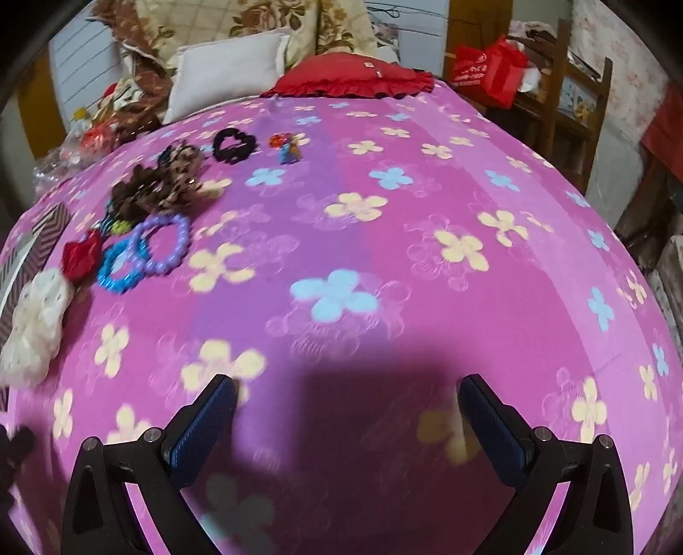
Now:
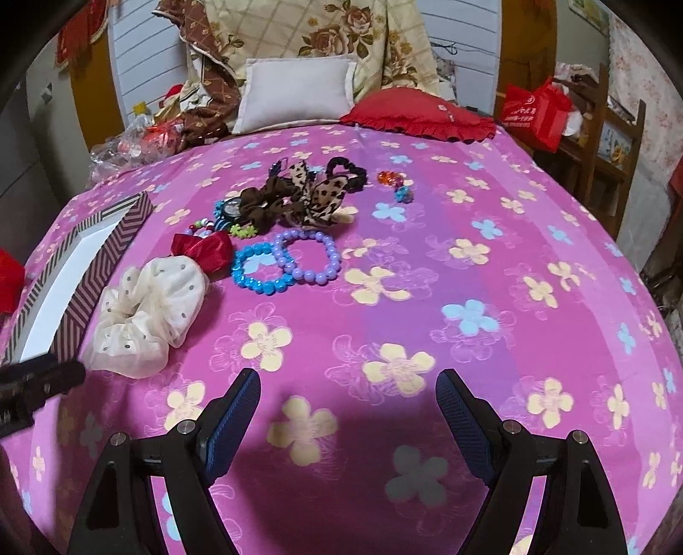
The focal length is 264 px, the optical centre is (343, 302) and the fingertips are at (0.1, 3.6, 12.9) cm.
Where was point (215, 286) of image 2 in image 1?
[90, 290]
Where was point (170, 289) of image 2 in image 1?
[45, 301]
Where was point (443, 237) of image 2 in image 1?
[323, 194]
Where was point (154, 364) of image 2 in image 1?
[36, 376]
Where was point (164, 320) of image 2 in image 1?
[41, 333]
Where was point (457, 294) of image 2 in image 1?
[320, 264]
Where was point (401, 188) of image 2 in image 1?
[284, 148]
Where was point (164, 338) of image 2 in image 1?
[44, 350]
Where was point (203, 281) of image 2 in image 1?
[67, 289]
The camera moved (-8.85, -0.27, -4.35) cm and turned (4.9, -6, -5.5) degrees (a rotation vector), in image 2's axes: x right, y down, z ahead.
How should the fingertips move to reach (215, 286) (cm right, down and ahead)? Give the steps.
Match in image 1: (90, 290)
Lens distortion: too large to triangulate
Estimated depth ≈ 21.4 cm
Right of the camera ≈ -11.4 cm
Down from the camera ≈ -1.4 cm
From the fingertips = (right, down, depth) - fingertips = (-11.4, -1.4, 21.4) - (0.1, 3.6, 12.9) = (-11.5, -5.0, 8.5) cm
Between the fingers? no
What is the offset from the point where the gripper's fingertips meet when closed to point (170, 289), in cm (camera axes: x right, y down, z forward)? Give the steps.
Match in image 1: (45, 301)
Lens distortion: too large to triangulate
Estimated depth ≈ 16.5 cm
Right of the camera ≈ -12.9 cm
Down from the camera ≈ -1.0 cm
From the fingertips = (right, down, depth) - fingertips = (-12.9, -1.0, 16.5) - (0.1, 3.6, 12.9) = (-13.0, -4.6, 3.6) cm
Between the fingers? no
